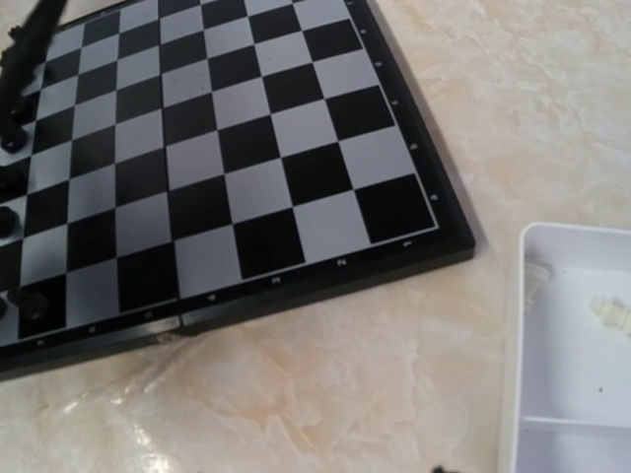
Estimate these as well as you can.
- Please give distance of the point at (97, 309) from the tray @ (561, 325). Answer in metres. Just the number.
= 0.225
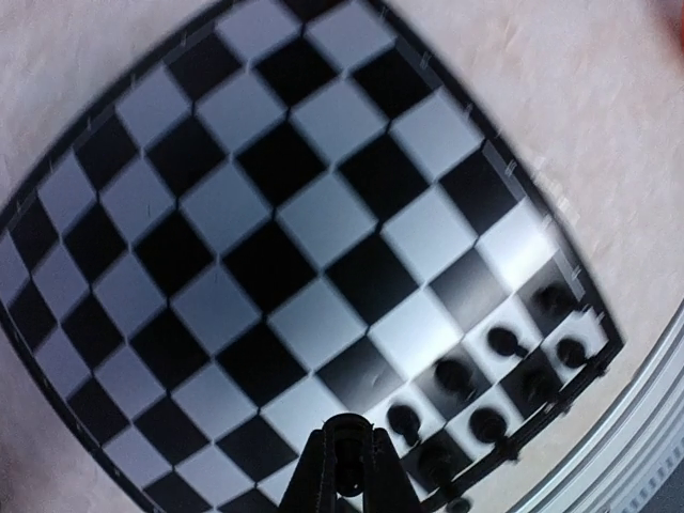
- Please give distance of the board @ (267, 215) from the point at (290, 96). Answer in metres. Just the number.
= 0.054
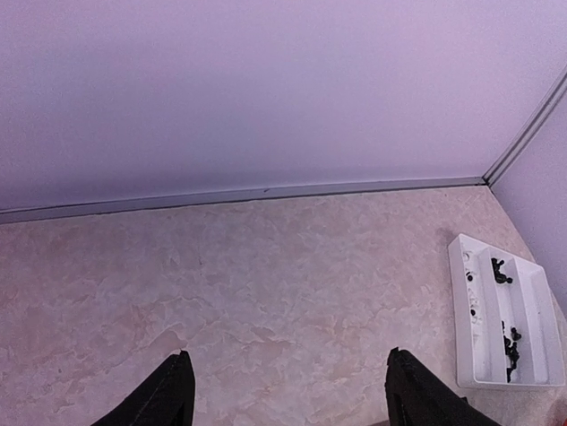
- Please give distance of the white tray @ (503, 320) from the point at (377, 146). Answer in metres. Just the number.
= 0.392
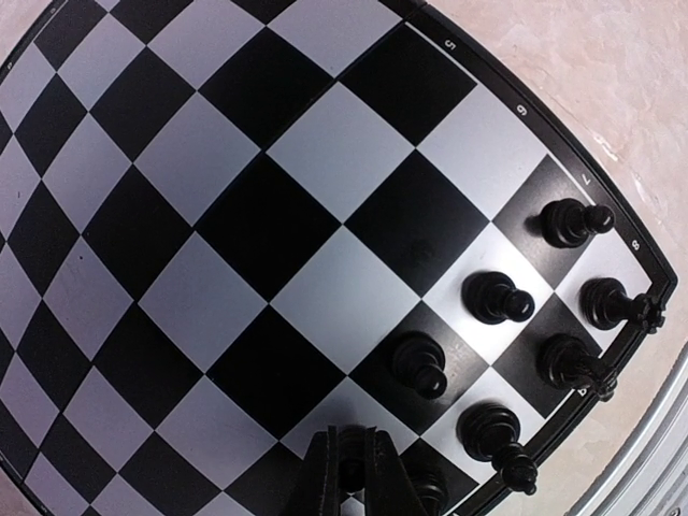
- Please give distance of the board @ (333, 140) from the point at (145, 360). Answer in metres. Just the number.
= 0.092
